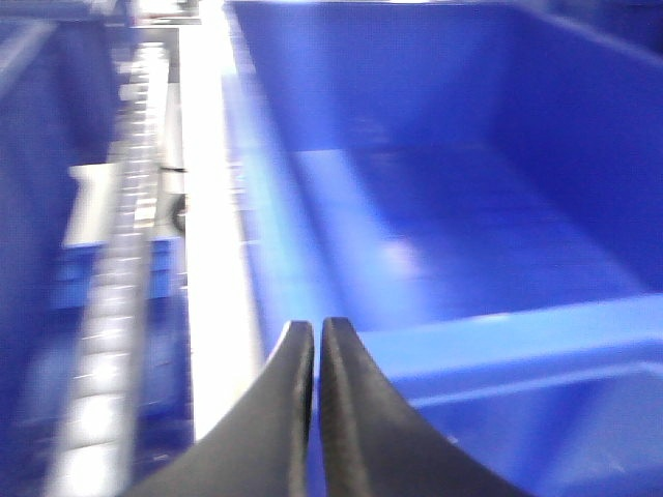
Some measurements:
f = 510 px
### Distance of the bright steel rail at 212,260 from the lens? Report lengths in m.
0.395 meters.

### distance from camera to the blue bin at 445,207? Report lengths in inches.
20.4 inches.

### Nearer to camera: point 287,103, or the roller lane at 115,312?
The roller lane at 115,312.

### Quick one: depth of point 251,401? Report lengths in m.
0.081 meters.

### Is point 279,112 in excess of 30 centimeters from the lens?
Yes.

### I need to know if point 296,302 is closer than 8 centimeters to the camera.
No.

